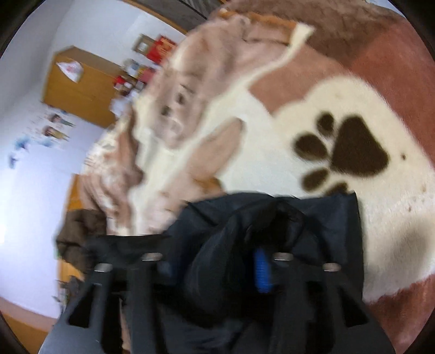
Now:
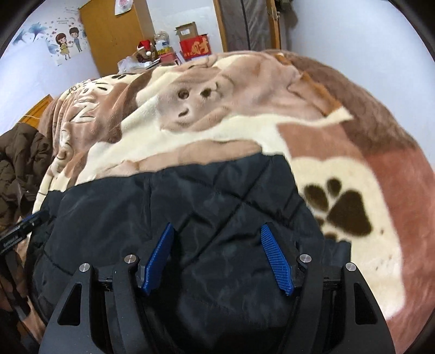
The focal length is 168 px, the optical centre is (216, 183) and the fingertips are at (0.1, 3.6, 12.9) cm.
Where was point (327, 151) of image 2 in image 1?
[303, 85]
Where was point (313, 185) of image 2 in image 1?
[302, 135]
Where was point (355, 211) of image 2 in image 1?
[359, 143]
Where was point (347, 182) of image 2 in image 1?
[338, 110]
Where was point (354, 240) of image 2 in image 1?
[369, 182]
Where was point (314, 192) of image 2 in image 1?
[306, 143]
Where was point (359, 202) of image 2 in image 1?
[361, 128]
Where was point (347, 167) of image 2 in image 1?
[332, 91]
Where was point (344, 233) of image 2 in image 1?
[354, 177]
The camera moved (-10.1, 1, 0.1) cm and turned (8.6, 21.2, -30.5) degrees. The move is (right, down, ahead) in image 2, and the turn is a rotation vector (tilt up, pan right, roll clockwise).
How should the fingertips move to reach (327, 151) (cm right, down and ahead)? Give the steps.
Match in image 1: (303, 85)
Lens distortion: significant, but it mostly cancels in the depth
Corrected for the turn = (303, 85) rotated by (-8.6, -21.2, 30.5) degrees = (258, 158)
Shift in x = 258 − 327 = -69 px
Pixels from centre = 258 − 216 = 42 px
Depth = (focal length × move right − pixels from centre × move ahead) ÷ shift = (168 × (-10.1) − 42 × 0.1) ÷ (-69) = (-1696.8 − 4.2) ÷ (-69) = -1701 ÷ (-69) = 24.7 cm
Right of the camera ≈ 19.7 cm
Down from the camera ≈ -5.7 cm
Offset = (right, down, depth) − fingertips = (19.7, -5.7, 24.7) − (0.1, 3.6, 12.9) = (19.6, -9.3, 11.8) cm
Between the fingers? no
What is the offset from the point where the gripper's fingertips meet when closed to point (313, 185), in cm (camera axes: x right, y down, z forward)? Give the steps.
Match in image 1: (302, 135)
Lens distortion: significant, but it mostly cancels in the depth
Corrected for the turn = (302, 135) rotated by (-8.6, -21.2, 30.5) degrees = (239, 193)
Shift in x = 239 − 313 = -74 px
Pixels from centre = 239 − 216 = 23 px
Depth = (focal length × move right − pixels from centre × move ahead) ÷ shift = (168 × (-10.1) − 23 × 0.1) ÷ (-74) = (-1696.8 − 2.3) ÷ (-74) = -1699.1 ÷ (-74) = 23.0 cm
Right of the camera ≈ 15.2 cm
Down from the camera ≈ 0.3 cm
Offset = (right, down, depth) − fingertips = (15.2, 0.3, 23.0) − (0.1, 3.6, 12.9) = (15.1, -3.3, 10.1) cm
Between the fingers? no
